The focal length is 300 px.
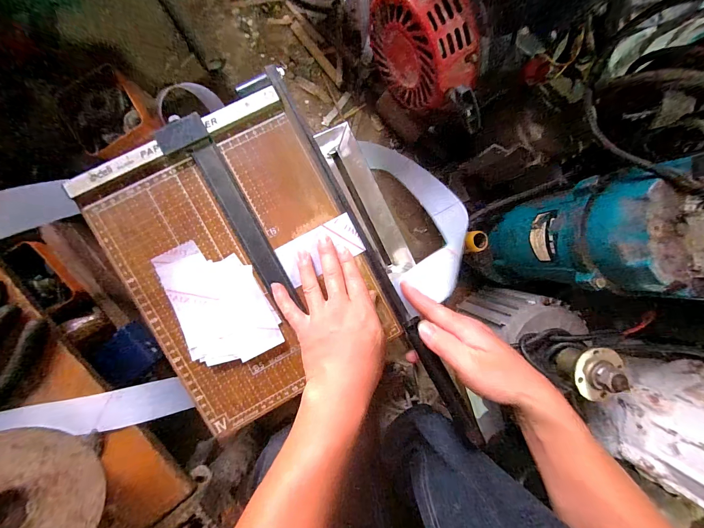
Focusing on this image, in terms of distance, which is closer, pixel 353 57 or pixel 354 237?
pixel 354 237

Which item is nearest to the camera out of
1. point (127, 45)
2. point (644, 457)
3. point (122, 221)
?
point (122, 221)

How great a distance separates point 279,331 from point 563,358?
35.9 centimetres

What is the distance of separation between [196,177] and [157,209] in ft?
0.182

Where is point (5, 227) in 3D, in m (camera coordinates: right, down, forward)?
(-0.397, -0.042, 0.346)

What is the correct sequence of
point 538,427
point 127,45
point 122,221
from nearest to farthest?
1. point 538,427
2. point 122,221
3. point 127,45

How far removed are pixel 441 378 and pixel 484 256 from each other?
262 mm

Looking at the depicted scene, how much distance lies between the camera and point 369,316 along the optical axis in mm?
294

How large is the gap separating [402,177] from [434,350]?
31.9 cm

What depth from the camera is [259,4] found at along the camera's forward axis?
531 millimetres

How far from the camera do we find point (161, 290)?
334 mm

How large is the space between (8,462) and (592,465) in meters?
0.475

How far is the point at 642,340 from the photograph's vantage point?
1.468 ft

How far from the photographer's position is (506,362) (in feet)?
0.910

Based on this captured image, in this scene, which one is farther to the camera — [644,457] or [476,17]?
[644,457]

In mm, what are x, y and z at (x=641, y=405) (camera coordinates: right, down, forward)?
(382, 187, 398)

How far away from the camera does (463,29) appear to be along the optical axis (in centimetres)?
35.2

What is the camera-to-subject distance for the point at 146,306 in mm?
333

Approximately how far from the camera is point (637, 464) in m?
0.404

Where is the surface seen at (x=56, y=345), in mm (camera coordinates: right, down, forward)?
(-315, 87, 322)

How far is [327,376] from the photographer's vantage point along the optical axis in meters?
0.280

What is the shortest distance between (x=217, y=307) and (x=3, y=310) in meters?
0.206

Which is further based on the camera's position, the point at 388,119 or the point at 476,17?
the point at 388,119
